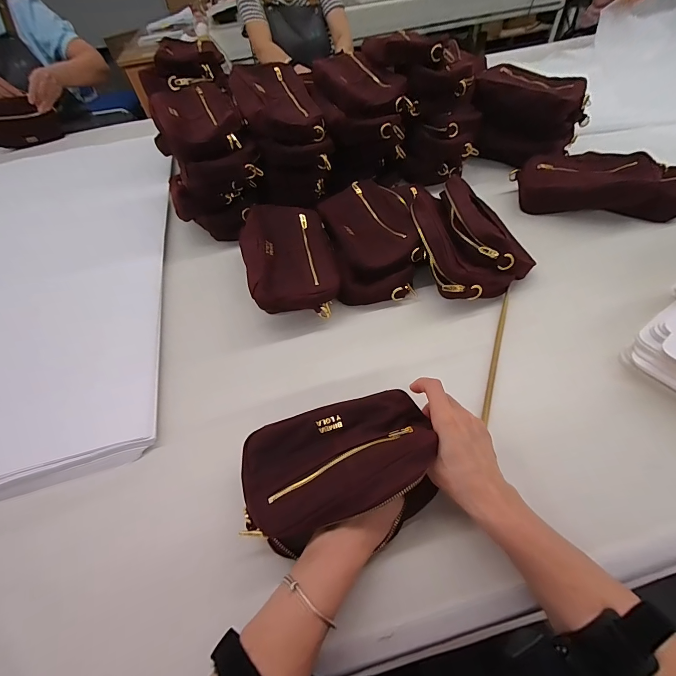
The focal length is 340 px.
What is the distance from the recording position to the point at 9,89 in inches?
38.00

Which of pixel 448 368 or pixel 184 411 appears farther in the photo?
pixel 448 368

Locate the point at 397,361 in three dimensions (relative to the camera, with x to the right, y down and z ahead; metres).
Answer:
(0.092, 0.036, 0.524)

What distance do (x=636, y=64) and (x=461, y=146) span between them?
0.947 meters

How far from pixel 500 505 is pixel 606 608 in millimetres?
89

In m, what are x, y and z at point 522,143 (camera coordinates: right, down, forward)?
(0.375, -0.395, 0.686)

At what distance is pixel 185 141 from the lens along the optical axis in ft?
1.739

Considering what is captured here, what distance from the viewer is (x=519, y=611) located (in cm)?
29.4

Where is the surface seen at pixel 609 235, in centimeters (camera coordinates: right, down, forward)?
(47.6, -17.9, 59.4)

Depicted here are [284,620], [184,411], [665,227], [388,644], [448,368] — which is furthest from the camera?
[665,227]

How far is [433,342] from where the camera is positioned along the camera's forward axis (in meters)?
0.517

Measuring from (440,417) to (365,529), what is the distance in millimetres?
126

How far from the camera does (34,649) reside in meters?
0.303

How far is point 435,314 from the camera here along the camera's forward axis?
0.514 meters

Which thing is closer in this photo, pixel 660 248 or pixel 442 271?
pixel 442 271

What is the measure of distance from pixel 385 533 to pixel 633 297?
511 mm

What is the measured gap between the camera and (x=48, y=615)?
12.37 inches

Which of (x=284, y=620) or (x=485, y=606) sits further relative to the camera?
(x=485, y=606)

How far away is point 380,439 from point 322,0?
4.631 feet

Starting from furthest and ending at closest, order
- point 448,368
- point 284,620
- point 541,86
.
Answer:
point 541,86 > point 448,368 > point 284,620

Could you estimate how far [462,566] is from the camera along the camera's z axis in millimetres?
318

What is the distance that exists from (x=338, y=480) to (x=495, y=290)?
0.351 meters

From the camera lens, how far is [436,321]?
0.515 m
